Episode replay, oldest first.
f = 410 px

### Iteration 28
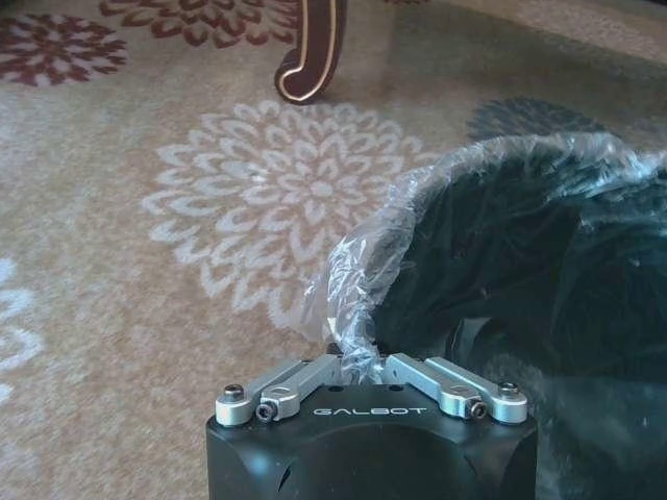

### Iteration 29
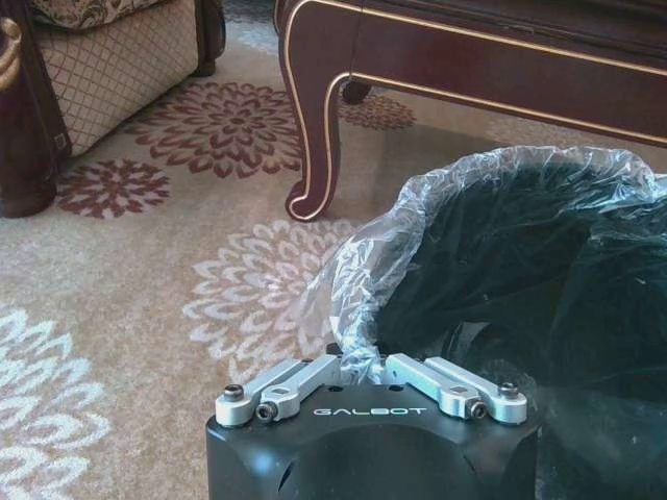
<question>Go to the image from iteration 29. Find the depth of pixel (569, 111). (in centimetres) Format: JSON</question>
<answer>{"answer_cm": 64.3}</answer>
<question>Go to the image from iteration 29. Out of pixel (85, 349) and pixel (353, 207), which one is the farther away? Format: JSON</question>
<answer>{"answer": "pixel (353, 207)"}</answer>
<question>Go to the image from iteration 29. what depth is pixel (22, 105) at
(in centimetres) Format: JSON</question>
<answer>{"answer_cm": 66.3}</answer>
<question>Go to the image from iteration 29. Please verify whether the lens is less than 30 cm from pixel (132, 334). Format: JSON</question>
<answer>{"answer": false}</answer>
